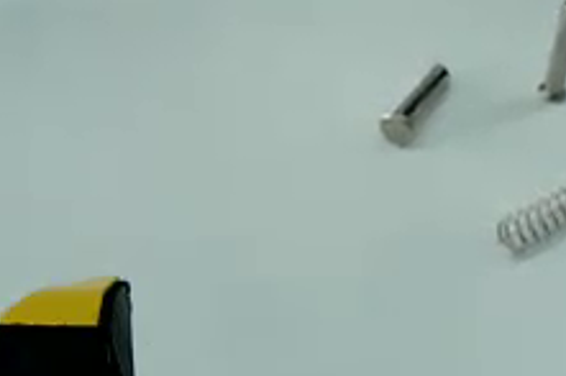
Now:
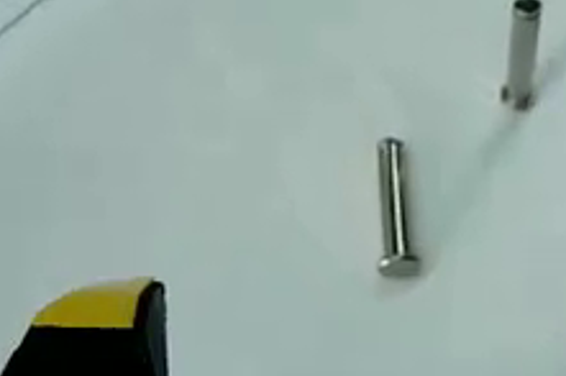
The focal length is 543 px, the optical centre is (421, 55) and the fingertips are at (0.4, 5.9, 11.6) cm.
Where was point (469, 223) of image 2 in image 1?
[468, 138]
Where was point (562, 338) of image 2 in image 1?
[481, 231]
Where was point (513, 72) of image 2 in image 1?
[552, 67]
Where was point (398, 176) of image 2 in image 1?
[432, 86]
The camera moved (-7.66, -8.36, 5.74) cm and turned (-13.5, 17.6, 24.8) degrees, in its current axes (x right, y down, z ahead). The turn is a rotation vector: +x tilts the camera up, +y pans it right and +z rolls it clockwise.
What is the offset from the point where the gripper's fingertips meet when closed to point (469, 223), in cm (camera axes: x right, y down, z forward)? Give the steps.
Same point in image 1: (468, 138)
Lens distortion: small
With the camera's turn undone = (468, 138) rotated by (13.5, -17.6, -24.8) degrees = (307, 21)
Shift in y = 21 - 223 = -202 px
Pixels from centre = 21 - 55 = -34 px
Depth = (focal length * move down - pixels from centre * move ahead) / shift = (543 * (-8.36) - (-34) * 5.74) / (-202) = (-4539.48 - (-195.16)) / (-202) = -4344.32 / (-202) = 21.5 cm
Right of the camera ≈ 2.0 cm
Down from the camera ≈ 6.9 cm
Offset = (right, down, depth) - fingertips = (2.0, 6.9, 21.5) - (0.4, 5.9, 11.6) = (1.6, 1.0, 9.9) cm
Between the fingers? no
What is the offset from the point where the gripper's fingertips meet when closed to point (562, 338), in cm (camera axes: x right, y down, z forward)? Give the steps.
Same point in image 1: (481, 231)
Lens distortion: too large to triangulate
Depth ≈ 17.5 cm
Right of the camera ≈ 5.2 cm
Down from the camera ≈ 10.4 cm
Offset = (right, down, depth) - fingertips = (5.2, 10.4, 17.5) - (0.4, 5.9, 11.6) = (4.8, 4.5, 5.9) cm
Between the fingers? no
